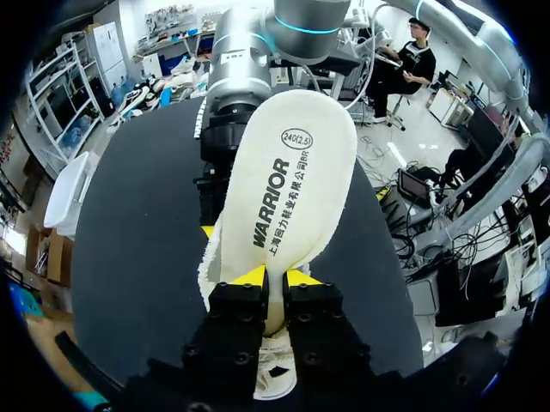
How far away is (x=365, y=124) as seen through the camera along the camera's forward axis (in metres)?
1.718

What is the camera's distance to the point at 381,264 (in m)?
0.242

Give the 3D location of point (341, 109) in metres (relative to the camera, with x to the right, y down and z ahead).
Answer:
(0.036, -0.051, 0.086)

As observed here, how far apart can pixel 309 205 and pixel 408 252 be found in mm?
1121

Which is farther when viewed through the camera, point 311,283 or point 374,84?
point 374,84

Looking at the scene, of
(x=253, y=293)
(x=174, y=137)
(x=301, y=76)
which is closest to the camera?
(x=253, y=293)

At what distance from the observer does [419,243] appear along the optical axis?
2.770 feet

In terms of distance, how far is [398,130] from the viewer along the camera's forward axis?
177.2 cm

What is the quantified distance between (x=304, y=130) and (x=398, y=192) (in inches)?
39.91

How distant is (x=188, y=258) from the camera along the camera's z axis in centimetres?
23.9

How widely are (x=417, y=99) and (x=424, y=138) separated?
5.678 feet

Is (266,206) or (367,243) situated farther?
(367,243)

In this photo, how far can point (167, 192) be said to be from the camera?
11.58 inches

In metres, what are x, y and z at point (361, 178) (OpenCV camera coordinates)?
(0.165, -0.045, 0.326)

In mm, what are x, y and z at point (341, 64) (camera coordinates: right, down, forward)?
(435, -922, 905)

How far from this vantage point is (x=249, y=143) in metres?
0.094

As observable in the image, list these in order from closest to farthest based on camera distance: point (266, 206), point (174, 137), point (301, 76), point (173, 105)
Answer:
point (266, 206), point (174, 137), point (173, 105), point (301, 76)

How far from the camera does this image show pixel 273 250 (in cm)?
10.1

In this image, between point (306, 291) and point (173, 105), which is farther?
point (173, 105)

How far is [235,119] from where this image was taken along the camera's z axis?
8.14 inches

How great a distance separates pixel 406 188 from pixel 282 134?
104.3cm

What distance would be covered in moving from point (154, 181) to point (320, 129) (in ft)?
1.141

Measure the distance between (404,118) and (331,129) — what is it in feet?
9.445
